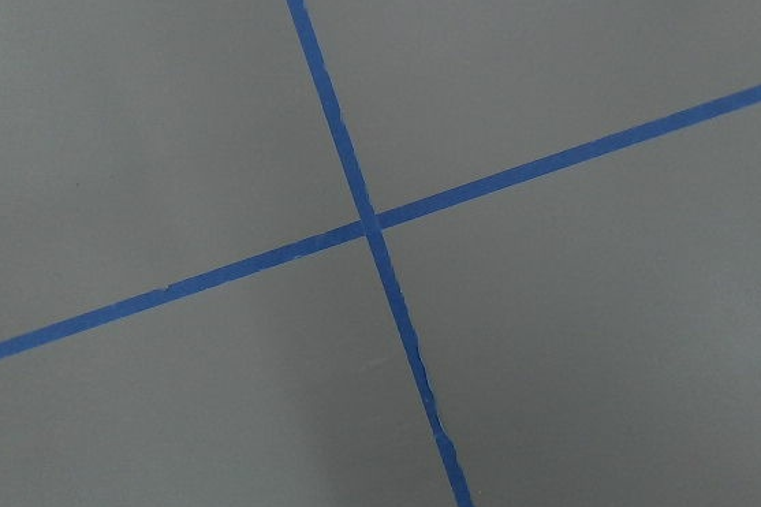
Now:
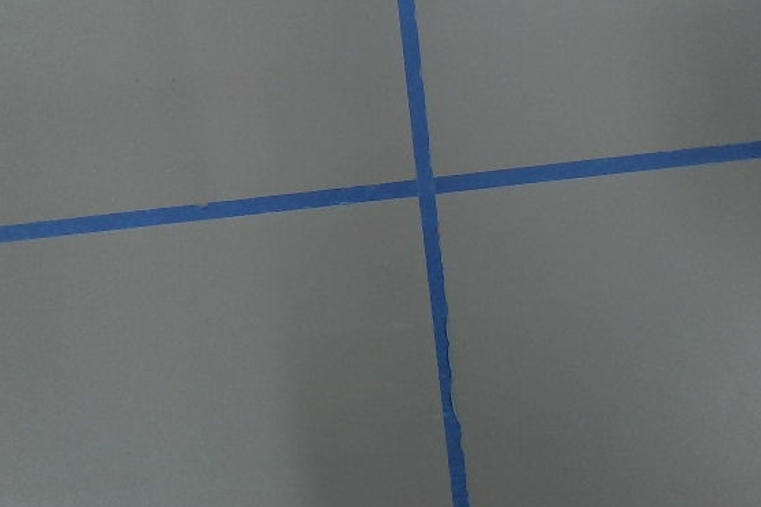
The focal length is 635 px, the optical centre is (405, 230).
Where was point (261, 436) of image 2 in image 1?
[267, 495]
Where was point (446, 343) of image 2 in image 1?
[422, 369]
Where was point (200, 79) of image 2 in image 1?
[136, 171]
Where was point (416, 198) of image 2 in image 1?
[363, 238]
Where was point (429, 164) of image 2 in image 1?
[369, 203]
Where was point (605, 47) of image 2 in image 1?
[510, 57]
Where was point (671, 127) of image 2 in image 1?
[589, 119]
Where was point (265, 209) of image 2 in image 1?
[224, 279]
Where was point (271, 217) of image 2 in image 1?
[231, 286]
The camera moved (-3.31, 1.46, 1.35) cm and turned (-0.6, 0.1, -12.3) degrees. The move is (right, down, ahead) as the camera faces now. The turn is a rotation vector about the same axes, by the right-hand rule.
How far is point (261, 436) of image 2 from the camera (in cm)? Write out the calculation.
In image 1: (267, 495)
Lens distortion: small
Without the rotation = (267, 495) rotated by (0.6, -0.1, 12.3) degrees = (214, 452)
Disparity in x = 214 - 261 = -47 px
Pixels from centre = 214 - 405 = -191 px
Depth = (focal length × move right - pixels from centre × move ahead) / disparity = (635 × (-3.31) - (-191) × 1.35) / (-47) = (-2101.85 - (-257.85)) / (-47) = -1844 / (-47) = 39.2 cm
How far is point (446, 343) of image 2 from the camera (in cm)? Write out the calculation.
In image 1: (422, 369)
Lens distortion: small
Without the rotation = (422, 369) rotated by (0.6, -0.1, 12.3) degrees = (392, 362)
Disparity in x = 392 - 446 = -54 px
Pixels from centre = 392 - 405 = -13 px
Depth = (focal length × move right - pixels from centre × move ahead) / disparity = (635 × (-3.31) - (-13) × 1.35) / (-54) = (-2101.85 - (-17.55)) / (-54) = -2084.3 / (-54) = 38.6 cm
